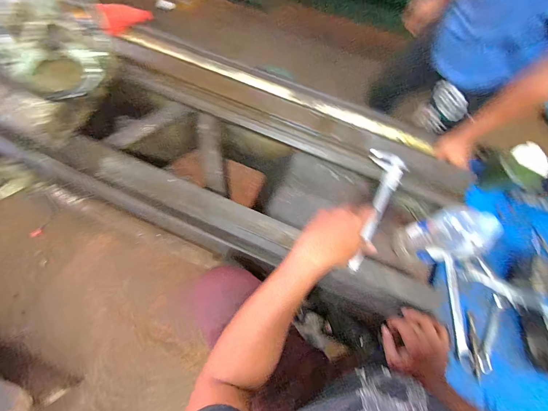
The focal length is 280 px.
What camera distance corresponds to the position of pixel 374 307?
0.573m

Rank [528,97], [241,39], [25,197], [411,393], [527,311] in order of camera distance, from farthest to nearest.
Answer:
[241,39] → [25,197] → [527,311] → [528,97] → [411,393]

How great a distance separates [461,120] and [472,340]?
599 millimetres

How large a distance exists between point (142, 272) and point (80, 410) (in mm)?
694

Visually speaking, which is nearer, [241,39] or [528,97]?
[528,97]

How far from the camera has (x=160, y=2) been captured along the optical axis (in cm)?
180.3

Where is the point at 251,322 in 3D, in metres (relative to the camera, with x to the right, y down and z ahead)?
(-0.032, 0.166, 0.393)

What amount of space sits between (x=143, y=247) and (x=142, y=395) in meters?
0.717

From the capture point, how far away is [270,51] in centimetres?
219.5

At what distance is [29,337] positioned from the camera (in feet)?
4.709

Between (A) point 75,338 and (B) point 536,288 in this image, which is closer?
(B) point 536,288

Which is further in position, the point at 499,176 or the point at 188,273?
the point at 188,273

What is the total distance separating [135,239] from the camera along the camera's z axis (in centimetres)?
141.6

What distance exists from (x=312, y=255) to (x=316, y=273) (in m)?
0.025

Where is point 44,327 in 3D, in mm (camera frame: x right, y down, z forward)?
(-1203, 638, 1451)

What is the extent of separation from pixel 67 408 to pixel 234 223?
4.707 feet

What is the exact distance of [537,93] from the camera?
1.956 ft

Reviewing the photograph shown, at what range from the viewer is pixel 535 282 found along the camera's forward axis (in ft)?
2.222

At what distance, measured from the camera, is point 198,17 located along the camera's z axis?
76.93 inches

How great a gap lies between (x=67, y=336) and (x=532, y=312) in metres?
1.914

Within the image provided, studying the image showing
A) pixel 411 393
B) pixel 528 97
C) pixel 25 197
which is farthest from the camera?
pixel 25 197

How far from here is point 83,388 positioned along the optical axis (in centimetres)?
134.4

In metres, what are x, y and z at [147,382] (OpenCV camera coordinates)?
(-0.623, 0.875, 1.365)
